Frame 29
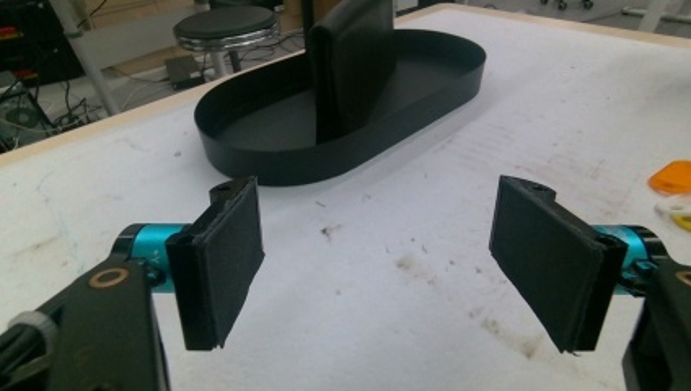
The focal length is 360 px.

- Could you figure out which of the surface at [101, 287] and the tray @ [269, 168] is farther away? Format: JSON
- {"value": "tray @ [269, 168]"}
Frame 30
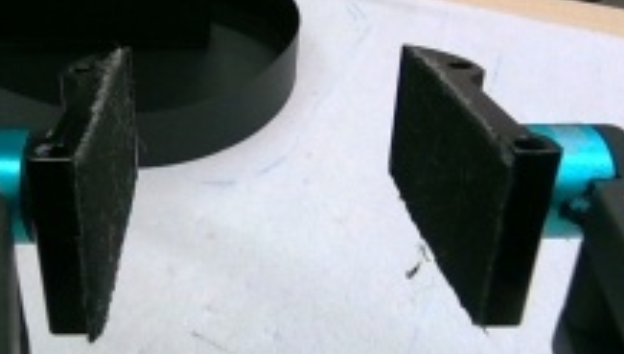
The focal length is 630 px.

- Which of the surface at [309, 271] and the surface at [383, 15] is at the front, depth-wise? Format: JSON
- {"value": "surface at [309, 271]"}
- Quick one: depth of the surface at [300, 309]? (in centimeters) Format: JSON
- {"value_cm": 21.6}
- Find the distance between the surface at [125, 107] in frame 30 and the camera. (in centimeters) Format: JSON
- {"value_cm": 10.8}
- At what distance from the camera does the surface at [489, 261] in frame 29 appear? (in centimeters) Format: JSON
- {"value_cm": 19.2}
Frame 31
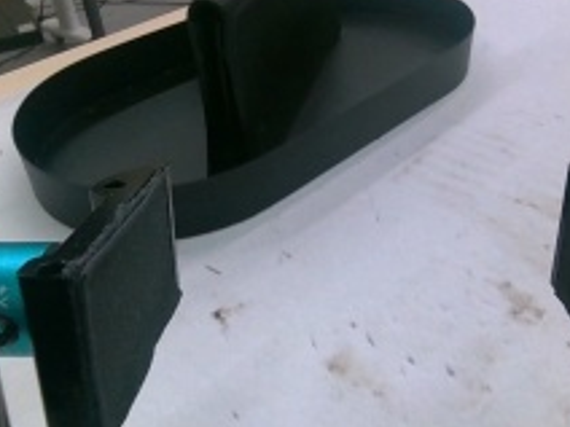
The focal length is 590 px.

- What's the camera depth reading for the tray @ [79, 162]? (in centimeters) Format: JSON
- {"value_cm": 31.9}
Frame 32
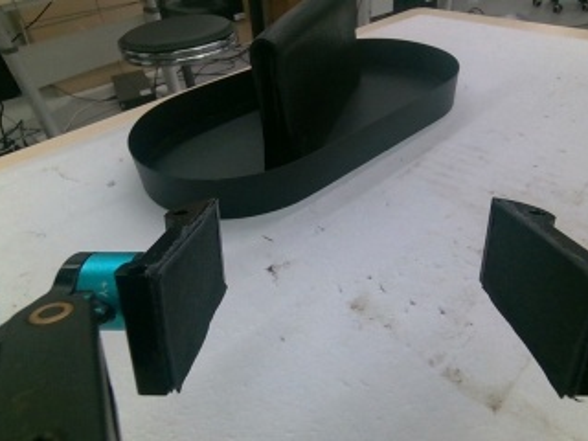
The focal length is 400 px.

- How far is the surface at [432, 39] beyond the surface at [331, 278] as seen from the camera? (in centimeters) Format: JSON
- {"value_cm": 28.8}
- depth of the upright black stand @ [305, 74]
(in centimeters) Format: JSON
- {"value_cm": 25.9}
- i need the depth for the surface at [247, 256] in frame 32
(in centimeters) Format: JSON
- {"value_cm": 22.6}
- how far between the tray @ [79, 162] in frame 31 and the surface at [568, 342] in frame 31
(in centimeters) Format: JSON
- {"value_cm": 25.2}
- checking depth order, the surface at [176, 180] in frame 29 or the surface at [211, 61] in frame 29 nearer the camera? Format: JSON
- {"value": "surface at [176, 180] in frame 29"}
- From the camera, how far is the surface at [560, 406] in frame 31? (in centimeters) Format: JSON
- {"value_cm": 18.9}
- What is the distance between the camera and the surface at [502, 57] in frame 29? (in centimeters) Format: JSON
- {"value_cm": 41.5}
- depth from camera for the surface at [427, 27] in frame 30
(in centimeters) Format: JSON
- {"value_cm": 35.9}
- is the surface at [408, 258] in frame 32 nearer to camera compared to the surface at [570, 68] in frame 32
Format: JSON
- {"value": true}
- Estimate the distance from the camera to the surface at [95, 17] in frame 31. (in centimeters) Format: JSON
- {"value_cm": 119.6}
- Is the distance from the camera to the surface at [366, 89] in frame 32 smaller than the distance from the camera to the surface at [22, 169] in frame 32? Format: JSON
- {"value": false}
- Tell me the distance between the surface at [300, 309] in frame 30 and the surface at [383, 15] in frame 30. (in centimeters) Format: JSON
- {"value_cm": 20.9}
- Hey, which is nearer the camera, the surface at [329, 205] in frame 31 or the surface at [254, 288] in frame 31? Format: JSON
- {"value": "surface at [254, 288] in frame 31"}
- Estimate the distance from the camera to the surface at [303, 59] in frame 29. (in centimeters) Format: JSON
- {"value_cm": 36.4}
